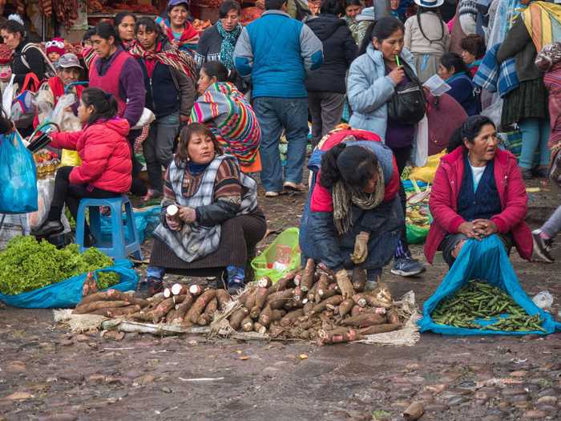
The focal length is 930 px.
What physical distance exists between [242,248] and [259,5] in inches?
414

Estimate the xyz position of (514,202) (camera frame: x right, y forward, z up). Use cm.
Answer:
(161, 639, 6)

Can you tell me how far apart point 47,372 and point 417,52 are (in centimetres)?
822

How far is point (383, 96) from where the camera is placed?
7.19 meters

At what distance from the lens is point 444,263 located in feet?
26.6

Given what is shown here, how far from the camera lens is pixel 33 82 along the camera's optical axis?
32.8 feet

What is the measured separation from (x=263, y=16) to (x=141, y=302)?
482 cm

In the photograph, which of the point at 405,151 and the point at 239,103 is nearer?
the point at 405,151

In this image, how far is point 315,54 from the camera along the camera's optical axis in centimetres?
1027

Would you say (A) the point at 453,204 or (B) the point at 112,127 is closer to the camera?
(A) the point at 453,204

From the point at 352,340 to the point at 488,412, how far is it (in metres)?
1.40

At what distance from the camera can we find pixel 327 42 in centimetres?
1123

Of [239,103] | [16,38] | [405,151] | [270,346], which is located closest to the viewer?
[270,346]

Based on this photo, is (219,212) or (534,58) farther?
(534,58)

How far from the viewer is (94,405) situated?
475 cm

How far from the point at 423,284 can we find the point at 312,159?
4.70 ft

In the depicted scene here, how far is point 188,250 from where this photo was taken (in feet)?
22.0

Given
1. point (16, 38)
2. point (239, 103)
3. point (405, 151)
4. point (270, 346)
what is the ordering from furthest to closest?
point (16, 38) > point (239, 103) > point (405, 151) > point (270, 346)

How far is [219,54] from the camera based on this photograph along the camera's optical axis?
1090 cm

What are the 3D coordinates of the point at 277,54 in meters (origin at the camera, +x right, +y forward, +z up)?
(-0.03, 10.20, 1.70)

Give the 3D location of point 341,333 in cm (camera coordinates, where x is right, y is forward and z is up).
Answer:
(38, 579, -77)

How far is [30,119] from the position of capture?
9.65 m

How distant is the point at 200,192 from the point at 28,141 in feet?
7.04
